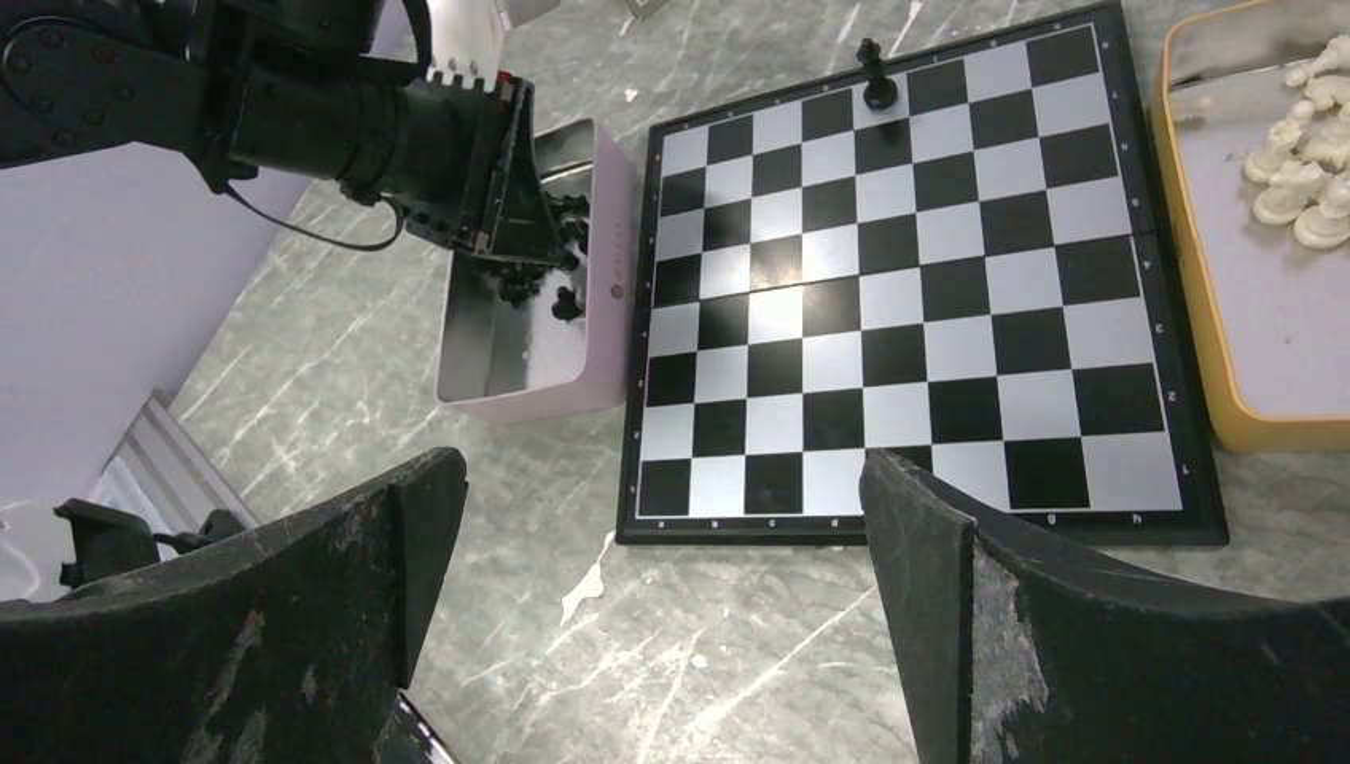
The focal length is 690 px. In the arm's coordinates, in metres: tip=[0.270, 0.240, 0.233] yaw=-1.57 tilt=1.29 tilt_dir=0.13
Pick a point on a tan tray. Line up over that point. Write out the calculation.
Tan tray: at (1268, 287)
Where the gripper would land: (867, 572)
Gap right in the picture ≈ 0.188 m
Gap up in the picture ≈ 0.114 m
Picture right, in the arm's axes = (cos(yaw), sin(yaw)) = (cos(-1.57), sin(-1.57)) = (0.001, -1.000)
Picture up, in the arm's axes = (-sin(yaw), cos(yaw)) = (1.000, 0.001)
Move = gap right × picture right + gap up × picture up = 0.188 × (0.001, -1.000) + 0.114 × (1.000, 0.001) = (0.114, -0.188) m
New position = tip + move = (0.270, 0.240) + (0.114, -0.188) = (0.384, 0.052) m
Distance to move = √(0.114² + (-0.188)²) = 0.220 m
Already lined up (within 0.02 m)? 0.220 ≥ 0.02, so no
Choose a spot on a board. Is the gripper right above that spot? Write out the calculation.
Board: at (911, 295)
Where the gripper would land: (867, 572)
Gap right in the picture ≈ 0.038 m
Gap up in the picture ≈ 0.136 m
Picture right, in the arm's axes = (cos(yaw), sin(yaw)) = (cos(-1.57), sin(-1.57)) = (0.001, -1.000)
Picture up, in the arm's axes = (-sin(yaw), cos(yaw)) = (1.000, 0.001)
Move = gap right × picture right + gap up × picture up = 0.038 × (0.001, -1.000) + 0.136 × (1.000, 0.001) = (0.136, -0.038) m
New position = tip + move = (0.270, 0.240) + (0.136, -0.038) = (0.406, 0.202) m
Distance to move = √(0.136² + (-0.038)²) = 0.141 m
Lined up (within 0.02 m)? 0.141 ≥ 0.02, so no
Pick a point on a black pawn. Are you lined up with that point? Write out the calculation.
Black pawn: at (879, 94)
Where the gripper would land: (867, 572)
Gap right in the picture ≈ 0.037 m
Gap up in the picture ≈ 0.263 m
Picture right, in the arm's axes = (cos(yaw), sin(yaw)) = (cos(-1.57), sin(-1.57)) = (0.001, -1.000)
Picture up, in the arm's axes = (-sin(yaw), cos(yaw)) = (1.000, 0.001)
Move = gap right × picture right + gap up × picture up = 0.037 × (0.001, -1.000) + 0.263 × (1.000, 0.001) = (0.263, -0.037) m
New position = tip + move = (0.270, 0.240) + (0.263, -0.037) = (0.533, 0.203) m
Distance to move = √(0.263² + (-0.037)²) = 0.266 m
Lined up (within 0.02 m)? 0.266 ≥ 0.02, so no
